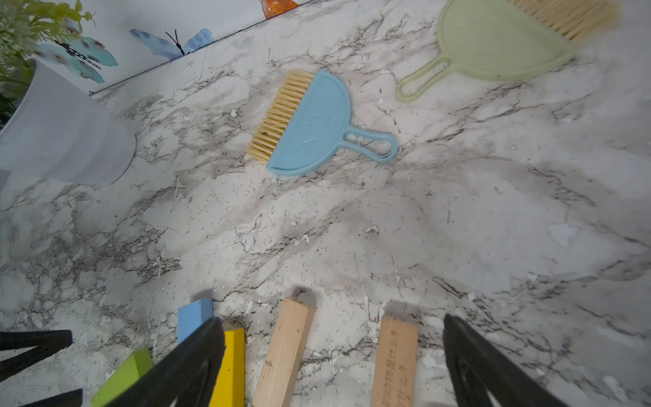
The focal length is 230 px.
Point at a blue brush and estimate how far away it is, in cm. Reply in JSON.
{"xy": [309, 126], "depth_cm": 24.3}
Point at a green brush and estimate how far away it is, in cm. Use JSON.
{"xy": [494, 43], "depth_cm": 20.1}
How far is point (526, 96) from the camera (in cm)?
18.5
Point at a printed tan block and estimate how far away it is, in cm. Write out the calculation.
Position in the image: (394, 360)
Opposite edges: (376, 360), (416, 365)
Span in pixels = sqrt((416 - 376)^2 + (365 - 360)^2) = 40 px
Real span: about 2.6 cm
Distance from the camera = focal length * real span / span in pixels = 230 * 2.6 / 40 = 14.9 cm
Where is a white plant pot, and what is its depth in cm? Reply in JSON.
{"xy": [60, 129], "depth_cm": 25.6}
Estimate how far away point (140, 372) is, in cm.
20.8
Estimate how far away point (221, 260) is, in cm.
23.6
